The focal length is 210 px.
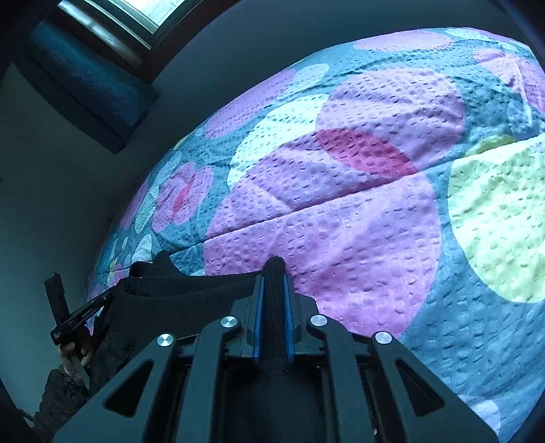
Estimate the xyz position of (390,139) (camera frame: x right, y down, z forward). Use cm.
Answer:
(9.1, -7.0, 14.0)

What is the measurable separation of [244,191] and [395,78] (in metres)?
0.198

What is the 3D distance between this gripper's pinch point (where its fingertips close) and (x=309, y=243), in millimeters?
34

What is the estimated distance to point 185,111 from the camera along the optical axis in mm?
537

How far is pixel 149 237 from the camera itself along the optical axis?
0.945 ft

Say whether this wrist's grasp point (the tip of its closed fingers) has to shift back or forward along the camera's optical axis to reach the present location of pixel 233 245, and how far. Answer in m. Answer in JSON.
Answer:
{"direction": "forward", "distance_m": 0.039}

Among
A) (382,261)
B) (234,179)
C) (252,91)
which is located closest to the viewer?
(382,261)

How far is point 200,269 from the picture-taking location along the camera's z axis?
0.184 m

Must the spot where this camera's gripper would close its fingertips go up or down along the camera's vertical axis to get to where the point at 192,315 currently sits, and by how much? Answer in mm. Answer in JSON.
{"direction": "down", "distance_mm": 32}

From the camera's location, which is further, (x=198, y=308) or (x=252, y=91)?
(x=252, y=91)

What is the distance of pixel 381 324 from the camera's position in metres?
0.097

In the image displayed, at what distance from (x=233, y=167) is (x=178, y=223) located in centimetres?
9.5

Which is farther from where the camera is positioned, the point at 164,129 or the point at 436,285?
the point at 164,129

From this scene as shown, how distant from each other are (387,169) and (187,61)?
0.583m

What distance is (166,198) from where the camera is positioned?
311 millimetres

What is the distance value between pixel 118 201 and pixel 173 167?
919mm

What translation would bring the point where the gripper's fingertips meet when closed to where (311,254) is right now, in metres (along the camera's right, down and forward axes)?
(0.022, -0.020, 0.002)

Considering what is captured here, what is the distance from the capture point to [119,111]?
1.342 ft

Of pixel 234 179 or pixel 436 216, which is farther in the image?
pixel 234 179

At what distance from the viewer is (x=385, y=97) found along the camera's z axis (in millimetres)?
154

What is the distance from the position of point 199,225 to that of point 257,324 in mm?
148

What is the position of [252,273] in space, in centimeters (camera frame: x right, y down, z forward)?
(-1.6, 3.1, 14.1)

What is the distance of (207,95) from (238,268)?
1.796 ft

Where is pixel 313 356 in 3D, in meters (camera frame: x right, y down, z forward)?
(0.014, 0.048, 0.067)

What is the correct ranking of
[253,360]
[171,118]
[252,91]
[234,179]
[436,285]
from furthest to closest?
[171,118] > [252,91] > [234,179] > [436,285] > [253,360]

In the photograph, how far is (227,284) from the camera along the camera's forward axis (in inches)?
5.67

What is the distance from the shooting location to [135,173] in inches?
30.47
